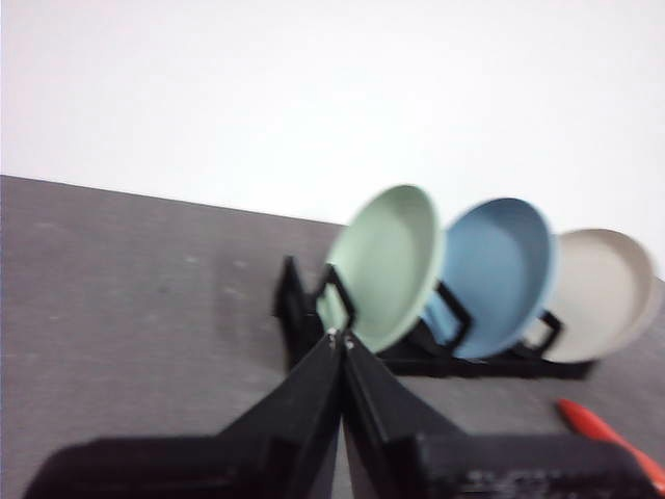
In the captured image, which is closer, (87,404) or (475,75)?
(87,404)

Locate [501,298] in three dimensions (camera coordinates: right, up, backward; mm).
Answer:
(186, -56, -545)

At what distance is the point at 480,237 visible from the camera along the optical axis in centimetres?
60.4

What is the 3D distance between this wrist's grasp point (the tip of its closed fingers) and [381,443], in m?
0.059

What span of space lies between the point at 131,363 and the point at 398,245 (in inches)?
11.58

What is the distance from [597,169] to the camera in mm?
964

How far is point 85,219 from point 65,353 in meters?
0.279

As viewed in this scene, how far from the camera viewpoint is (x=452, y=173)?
902 millimetres

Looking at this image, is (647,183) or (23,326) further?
(647,183)

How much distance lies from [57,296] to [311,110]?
0.467 meters

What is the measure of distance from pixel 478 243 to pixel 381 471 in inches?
21.95

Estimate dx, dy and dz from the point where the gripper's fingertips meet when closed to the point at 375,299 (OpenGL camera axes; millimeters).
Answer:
(39, -28, -391)

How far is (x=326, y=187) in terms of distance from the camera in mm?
854

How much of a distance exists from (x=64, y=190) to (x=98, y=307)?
30.4 centimetres

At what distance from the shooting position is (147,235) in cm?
65.0

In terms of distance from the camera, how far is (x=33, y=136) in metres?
0.686

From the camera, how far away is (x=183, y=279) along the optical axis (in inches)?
22.79

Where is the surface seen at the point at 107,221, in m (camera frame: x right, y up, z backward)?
(-0.320, 0.039, -0.653)

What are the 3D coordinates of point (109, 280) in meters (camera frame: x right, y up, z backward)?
(-0.261, -0.034, -0.536)

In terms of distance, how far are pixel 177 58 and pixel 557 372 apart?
2.210 feet

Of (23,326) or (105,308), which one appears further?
(105,308)

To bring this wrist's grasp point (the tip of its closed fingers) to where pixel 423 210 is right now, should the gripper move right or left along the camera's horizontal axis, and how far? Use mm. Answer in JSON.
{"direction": "right", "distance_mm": 88}

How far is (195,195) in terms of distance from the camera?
79.2 centimetres

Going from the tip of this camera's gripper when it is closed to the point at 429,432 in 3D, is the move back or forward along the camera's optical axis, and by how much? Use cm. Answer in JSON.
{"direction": "back", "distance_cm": 5.4}

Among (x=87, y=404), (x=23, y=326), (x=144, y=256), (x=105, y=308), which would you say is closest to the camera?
(x=87, y=404)

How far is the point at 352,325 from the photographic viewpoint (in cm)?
48.2

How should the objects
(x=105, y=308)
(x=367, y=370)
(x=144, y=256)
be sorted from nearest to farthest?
(x=367, y=370) → (x=105, y=308) → (x=144, y=256)
